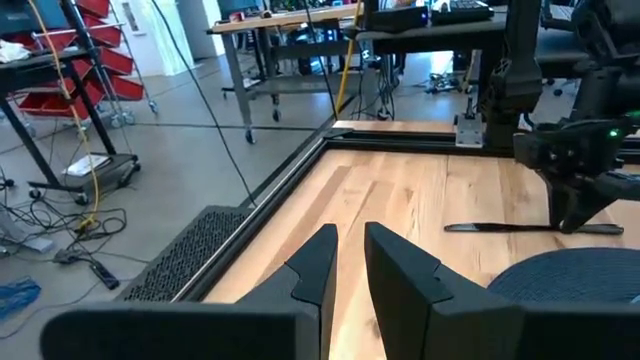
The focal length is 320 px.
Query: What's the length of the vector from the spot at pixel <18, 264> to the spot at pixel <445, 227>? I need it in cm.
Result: 239.1 cm
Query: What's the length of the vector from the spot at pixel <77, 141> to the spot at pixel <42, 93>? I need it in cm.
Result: 92.7 cm
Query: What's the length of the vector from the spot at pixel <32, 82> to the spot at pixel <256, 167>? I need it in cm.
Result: 153.4 cm
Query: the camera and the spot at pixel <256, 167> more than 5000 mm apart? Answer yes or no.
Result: No
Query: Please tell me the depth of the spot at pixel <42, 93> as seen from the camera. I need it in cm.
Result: 351.9 cm
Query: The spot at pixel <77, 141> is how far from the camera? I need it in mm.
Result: 3179 mm
